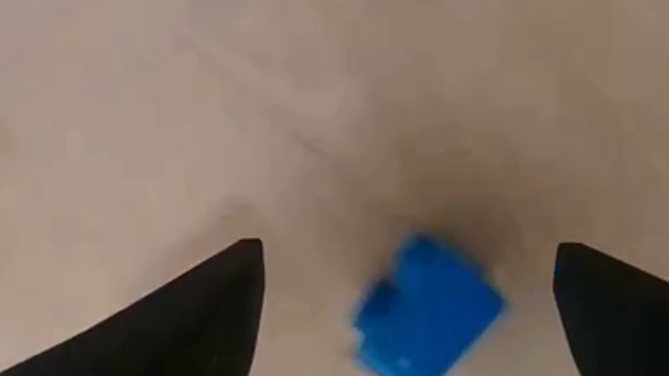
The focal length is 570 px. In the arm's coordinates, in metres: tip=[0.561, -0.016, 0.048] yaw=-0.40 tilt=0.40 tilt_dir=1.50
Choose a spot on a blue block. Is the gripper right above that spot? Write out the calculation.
Blue block: pixel (428, 308)
Going straight down, the gripper lands at: (424, 249)
Gap right in the picture ≈ 0.001 m
Gap up in the picture ≈ -0.014 m
Picture right, in the arm's axes = (cos(yaw), sin(yaw)) = (cos(-0.40), sin(-0.40)) = (0.921, -0.389)
Picture up, in the arm's axes = (-sin(yaw), cos(yaw)) = (0.389, 0.921)
Move = gap right × picture right + gap up × picture up = 0.001 × (0.921, -0.389) + (-0.014) × (0.389, 0.921) = (-0.005, -0.013) m
Target = tip + move = (0.561, -0.016) + (-0.005, -0.013) = (0.556, -0.029) m
Distance to move = √((-0.005)² + (-0.013)²) = 0.014 m
Lined up (within 0.02 m)? 0.014 < 0.02, so yes
